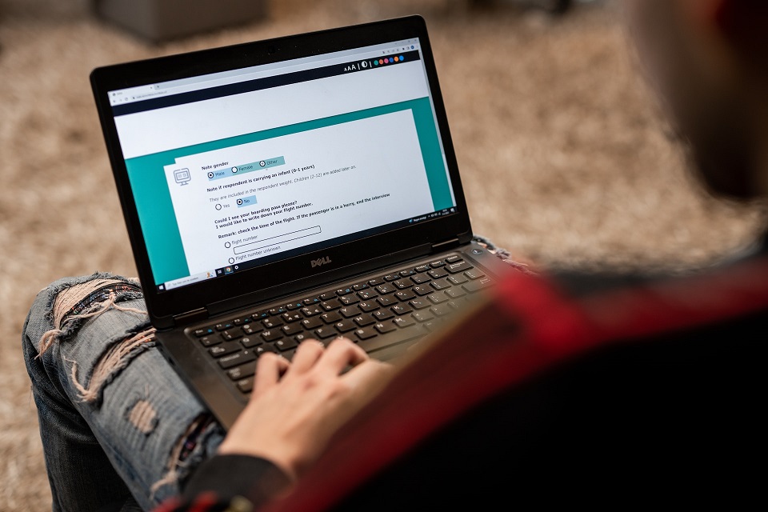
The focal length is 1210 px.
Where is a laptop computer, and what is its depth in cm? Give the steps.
Pixel: (289, 198)
Endpoints: (116, 182), (468, 214)
Apparent size = √((468 - 116)² + (214 - 182)²) = 353 px
True size ≈ 30.4 cm
Distance from the camera = focal length · true size / apparent size = 1210 · 30.4 / 353 = 104.2 cm
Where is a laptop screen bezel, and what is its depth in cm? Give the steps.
Pixel: (302, 262)
Endpoints: (119, 189), (449, 138)
Apparent size = √((449 - 119)² + (189 - 138)²) = 334 px
True size ≈ 28.7 cm
Distance from the camera = focal length · true size / apparent size = 1210 · 28.7 / 334 = 104.0 cm
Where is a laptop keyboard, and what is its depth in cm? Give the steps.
Pixel: (345, 315)
Endpoints: (208, 354), (489, 277)
Apparent size = √((489 - 208)² + (354 - 277)²) = 291 px
True size ≈ 24.3 cm
Distance from the camera = focal length · true size / apparent size = 1210 · 24.3 / 291 = 101.0 cm
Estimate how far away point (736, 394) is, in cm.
65.5
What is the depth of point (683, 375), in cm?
65.3
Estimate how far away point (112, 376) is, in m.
0.960
